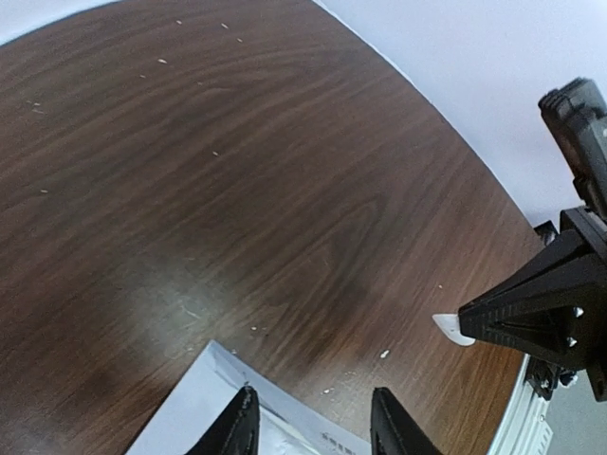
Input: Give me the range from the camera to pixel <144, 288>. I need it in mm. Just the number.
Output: 195
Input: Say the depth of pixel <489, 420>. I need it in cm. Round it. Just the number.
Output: 27
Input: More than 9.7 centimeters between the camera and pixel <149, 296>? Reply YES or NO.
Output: YES.
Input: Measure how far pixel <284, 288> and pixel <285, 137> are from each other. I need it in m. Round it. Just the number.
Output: 0.15
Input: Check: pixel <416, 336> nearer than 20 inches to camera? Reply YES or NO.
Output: YES.
